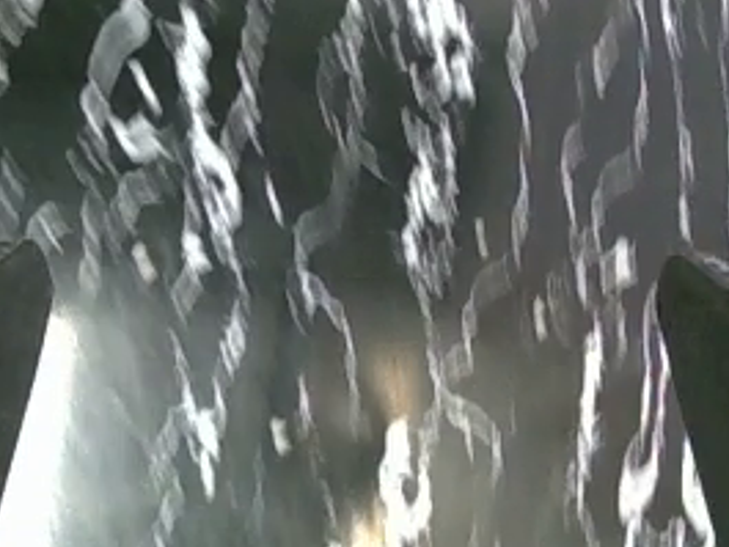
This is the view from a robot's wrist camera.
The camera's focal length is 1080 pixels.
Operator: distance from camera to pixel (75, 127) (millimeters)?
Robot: Roughly 401 mm.
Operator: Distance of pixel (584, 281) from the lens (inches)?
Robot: 20.2 in or so.
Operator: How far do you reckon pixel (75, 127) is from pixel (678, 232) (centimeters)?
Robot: Close to 30.3 cm.
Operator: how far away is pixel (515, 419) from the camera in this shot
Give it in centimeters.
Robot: Close to 49.8 cm.
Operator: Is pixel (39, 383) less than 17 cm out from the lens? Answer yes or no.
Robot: no
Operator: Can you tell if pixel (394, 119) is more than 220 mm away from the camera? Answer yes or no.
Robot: yes
